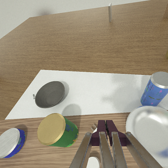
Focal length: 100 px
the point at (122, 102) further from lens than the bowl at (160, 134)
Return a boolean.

true

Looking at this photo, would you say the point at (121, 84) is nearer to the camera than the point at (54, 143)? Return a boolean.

false

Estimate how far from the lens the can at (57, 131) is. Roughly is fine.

0.23 m

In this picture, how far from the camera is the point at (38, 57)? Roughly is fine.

2.56 m

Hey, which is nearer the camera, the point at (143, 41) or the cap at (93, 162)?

the cap at (93, 162)

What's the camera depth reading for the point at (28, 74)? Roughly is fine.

2.22 m

